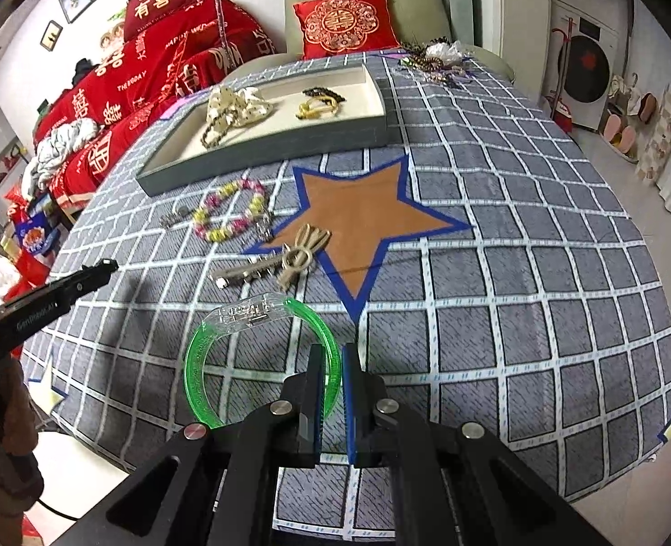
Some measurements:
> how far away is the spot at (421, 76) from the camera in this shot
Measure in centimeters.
~36.0cm
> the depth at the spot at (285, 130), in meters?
~0.231m
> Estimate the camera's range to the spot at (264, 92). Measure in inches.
~14.5in
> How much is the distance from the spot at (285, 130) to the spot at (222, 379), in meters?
~0.213m
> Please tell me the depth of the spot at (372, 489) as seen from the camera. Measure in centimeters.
~10.6cm
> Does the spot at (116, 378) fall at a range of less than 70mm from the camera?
nope
